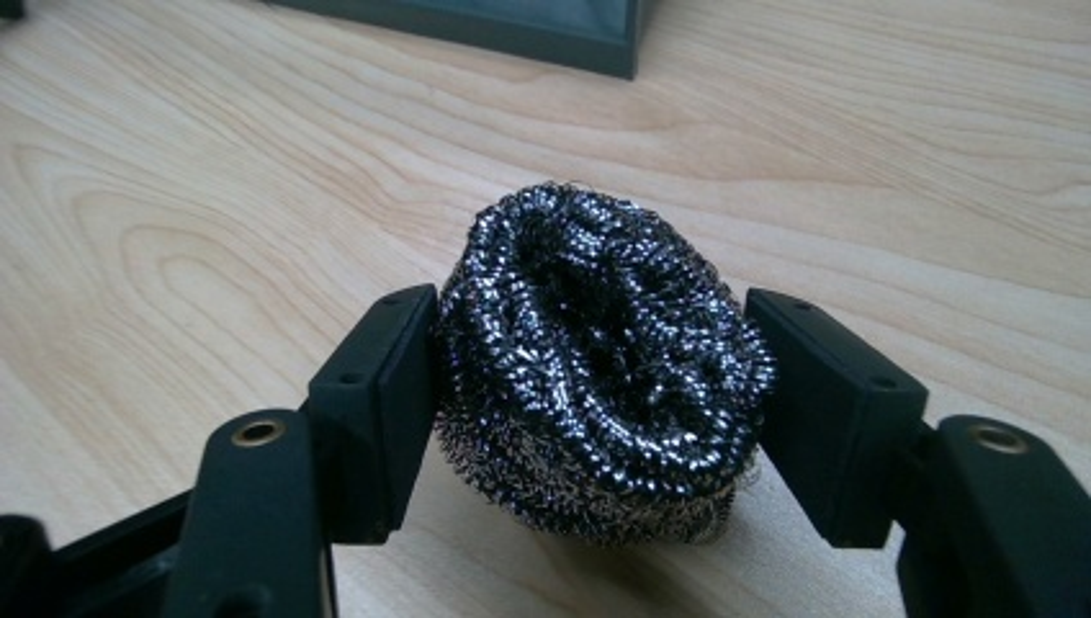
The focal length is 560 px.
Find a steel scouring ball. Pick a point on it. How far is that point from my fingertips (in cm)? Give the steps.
Where the fingertips would meet: pixel (588, 341), depth ≈ 11.2 cm
Steel scouring ball: pixel (595, 392), depth ≈ 7.6 cm
Ahead = object depth - fingertip depth = 7.6 - 11.2 = -3.6 cm
Right of the fingertips ≈ -0.2 cm
Down from the fingertips ≈ 0.5 cm
Straight-line distance = √(ahead² + right² + down²) = √((-3.6)² + (-0.2)² + 0.5²) = 3.6 cm
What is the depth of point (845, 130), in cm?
16.6
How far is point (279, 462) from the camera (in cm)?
6.0
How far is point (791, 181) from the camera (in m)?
0.158
